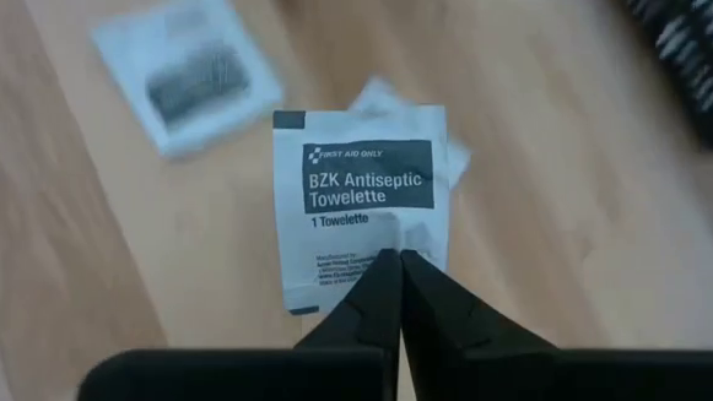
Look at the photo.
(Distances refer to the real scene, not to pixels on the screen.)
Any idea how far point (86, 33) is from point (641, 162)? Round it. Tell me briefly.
It comes to 26 centimeters.
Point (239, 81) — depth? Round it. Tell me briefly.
Its depth is about 16 centimeters.
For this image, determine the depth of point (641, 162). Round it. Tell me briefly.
Somewhere near 20 centimeters.
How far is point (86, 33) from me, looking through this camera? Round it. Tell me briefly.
Approximately 15 centimeters.
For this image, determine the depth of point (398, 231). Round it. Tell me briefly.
Estimated at 11 centimeters.
